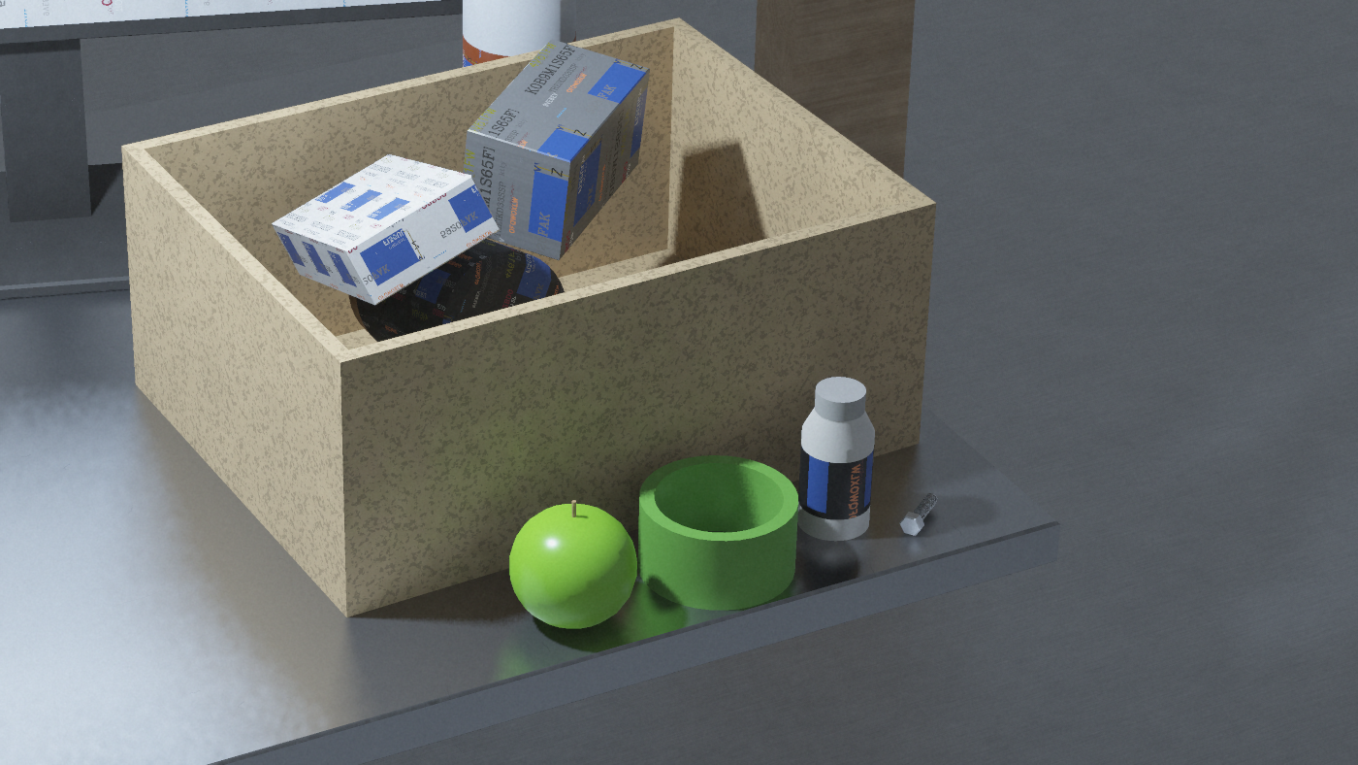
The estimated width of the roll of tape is 0.09 m.
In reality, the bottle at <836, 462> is 0.04 m wide.
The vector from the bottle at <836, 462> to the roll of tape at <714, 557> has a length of 0.11 m.
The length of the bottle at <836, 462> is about 0.10 m.
